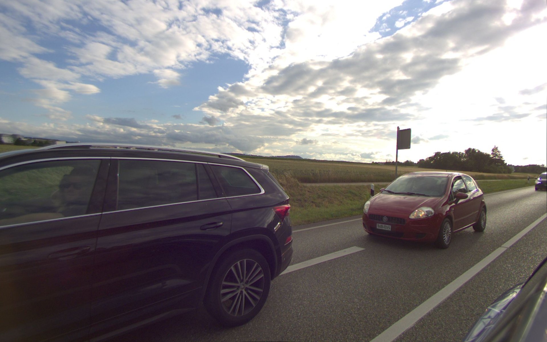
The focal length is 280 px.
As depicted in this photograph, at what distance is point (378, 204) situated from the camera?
5986 mm

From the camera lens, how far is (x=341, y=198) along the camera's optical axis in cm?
1455

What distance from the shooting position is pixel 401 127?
49.0ft

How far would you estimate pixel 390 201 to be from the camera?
587 centimetres

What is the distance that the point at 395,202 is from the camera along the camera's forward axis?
581cm

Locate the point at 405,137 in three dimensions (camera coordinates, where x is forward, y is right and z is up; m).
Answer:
(14.73, 7.06, 1.52)

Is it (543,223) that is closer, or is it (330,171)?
(543,223)

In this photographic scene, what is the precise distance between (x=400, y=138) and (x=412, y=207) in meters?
10.6

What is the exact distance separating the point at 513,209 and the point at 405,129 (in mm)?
5677

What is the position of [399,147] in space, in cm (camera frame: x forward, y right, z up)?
(1491, 683, 101)

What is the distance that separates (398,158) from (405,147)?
2.12 feet

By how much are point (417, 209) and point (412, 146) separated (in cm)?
995

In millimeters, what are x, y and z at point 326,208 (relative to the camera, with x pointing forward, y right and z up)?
(11305, 2242, -1561)

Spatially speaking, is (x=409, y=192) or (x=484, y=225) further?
(x=484, y=225)

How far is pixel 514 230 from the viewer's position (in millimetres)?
7126

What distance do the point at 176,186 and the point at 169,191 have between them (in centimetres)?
16

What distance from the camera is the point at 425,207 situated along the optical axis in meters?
5.44

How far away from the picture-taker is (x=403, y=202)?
571 centimetres

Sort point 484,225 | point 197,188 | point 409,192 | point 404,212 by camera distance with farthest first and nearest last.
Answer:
point 484,225 → point 409,192 → point 404,212 → point 197,188

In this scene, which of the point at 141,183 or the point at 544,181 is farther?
the point at 544,181

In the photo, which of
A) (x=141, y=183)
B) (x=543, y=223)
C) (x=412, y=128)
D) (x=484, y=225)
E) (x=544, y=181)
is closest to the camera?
(x=141, y=183)

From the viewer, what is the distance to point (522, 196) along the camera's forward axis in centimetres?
1674

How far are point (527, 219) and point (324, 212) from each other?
615cm
